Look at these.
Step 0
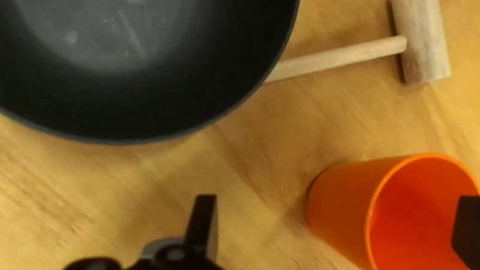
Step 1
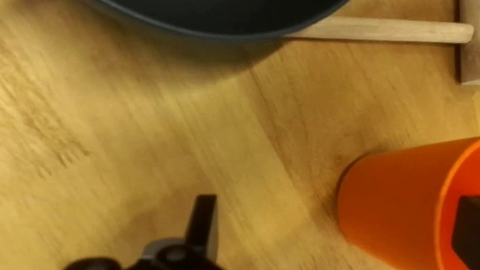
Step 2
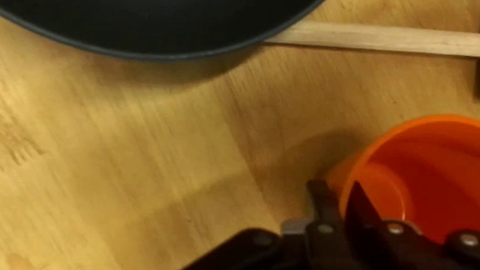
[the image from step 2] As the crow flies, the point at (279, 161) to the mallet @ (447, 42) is 10 centimetres.
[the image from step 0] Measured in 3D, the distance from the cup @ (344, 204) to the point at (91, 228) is 14 centimetres.
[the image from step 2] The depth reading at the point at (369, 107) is 23 centimetres.
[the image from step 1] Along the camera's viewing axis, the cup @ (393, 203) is 19 centimetres out.
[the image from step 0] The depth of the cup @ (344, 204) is 24 centimetres.
